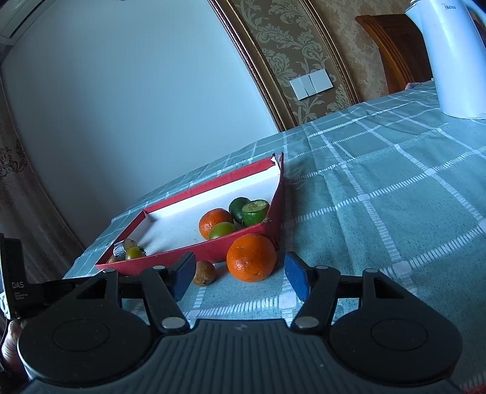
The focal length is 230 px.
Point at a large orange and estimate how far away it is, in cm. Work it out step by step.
Pixel: (252, 255)
Endpoints: (226, 257), (276, 257)
Size in pixels = 276 − 226 = 50 px
Physical size ≈ 4.3 cm
Distance from the camera = focal length × physical size / size in pixels = 230 × 4.3 / 50 = 19.8 cm
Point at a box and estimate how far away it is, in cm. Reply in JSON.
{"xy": [166, 229], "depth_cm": 40.9}
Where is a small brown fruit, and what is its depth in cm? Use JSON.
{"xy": [205, 277], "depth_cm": 21.6}
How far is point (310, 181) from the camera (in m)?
0.315
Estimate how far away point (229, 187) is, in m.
0.409
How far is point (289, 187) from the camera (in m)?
0.330
